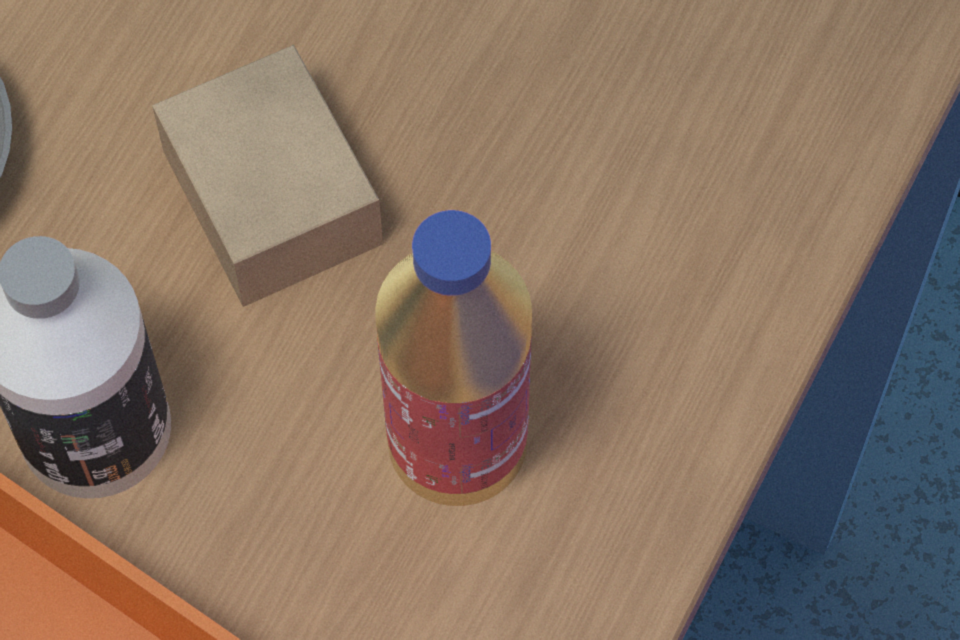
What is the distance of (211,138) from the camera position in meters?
1.14

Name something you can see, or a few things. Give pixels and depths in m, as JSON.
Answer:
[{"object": "box", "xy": [269, 175], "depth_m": 1.134}]

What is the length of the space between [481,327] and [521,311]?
0.03 metres

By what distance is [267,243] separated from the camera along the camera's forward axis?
1.12m

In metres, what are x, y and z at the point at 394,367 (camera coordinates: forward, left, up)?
(1.005, 0.034, -0.019)

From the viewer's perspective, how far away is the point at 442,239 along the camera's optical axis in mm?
952

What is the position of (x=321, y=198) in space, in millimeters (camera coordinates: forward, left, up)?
(1129, 71, 55)

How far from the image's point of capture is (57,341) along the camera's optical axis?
39.47 inches

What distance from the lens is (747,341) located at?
114.9cm

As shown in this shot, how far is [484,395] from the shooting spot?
100.9 cm

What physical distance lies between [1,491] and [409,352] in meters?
0.19

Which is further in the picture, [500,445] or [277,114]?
[277,114]

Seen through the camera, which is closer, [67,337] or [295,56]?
[67,337]

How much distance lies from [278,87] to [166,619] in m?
0.26

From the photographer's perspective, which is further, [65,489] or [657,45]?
[657,45]

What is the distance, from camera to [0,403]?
105.4 cm

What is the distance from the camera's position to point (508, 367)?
3.279 feet

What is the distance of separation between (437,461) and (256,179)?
0.16 m
